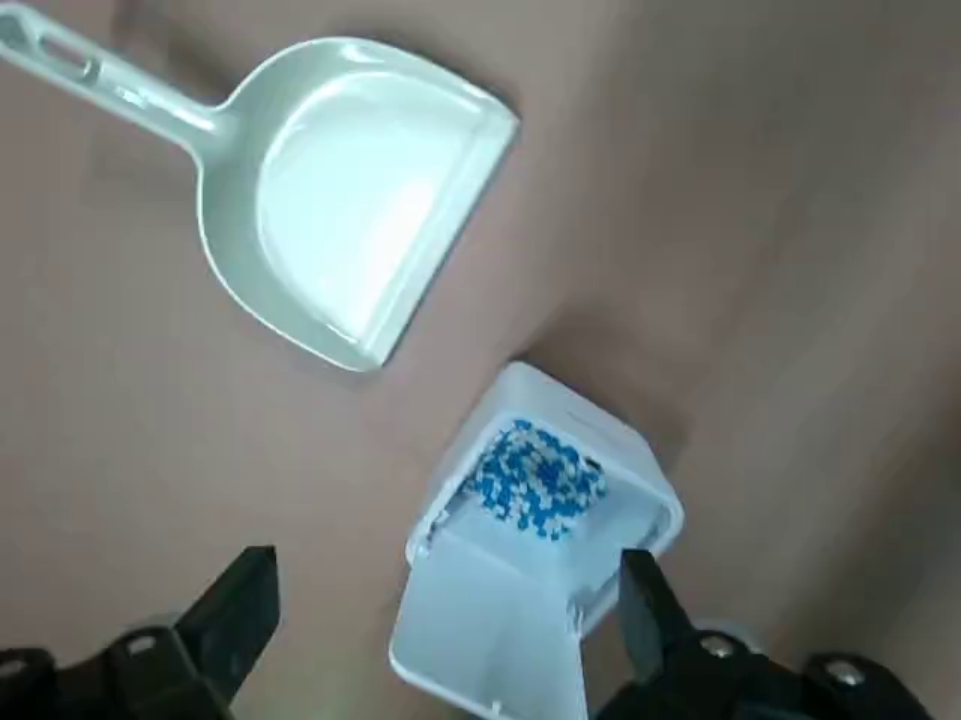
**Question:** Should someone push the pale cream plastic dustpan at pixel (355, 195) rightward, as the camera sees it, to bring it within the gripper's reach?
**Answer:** Yes.

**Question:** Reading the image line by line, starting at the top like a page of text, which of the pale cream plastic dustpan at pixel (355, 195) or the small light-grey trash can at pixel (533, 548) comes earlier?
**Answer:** The pale cream plastic dustpan.

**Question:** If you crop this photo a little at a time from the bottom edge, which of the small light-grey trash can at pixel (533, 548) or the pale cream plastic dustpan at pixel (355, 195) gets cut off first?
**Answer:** The small light-grey trash can.

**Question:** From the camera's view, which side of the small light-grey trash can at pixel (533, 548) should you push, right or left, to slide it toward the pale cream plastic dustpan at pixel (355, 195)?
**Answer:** Right.

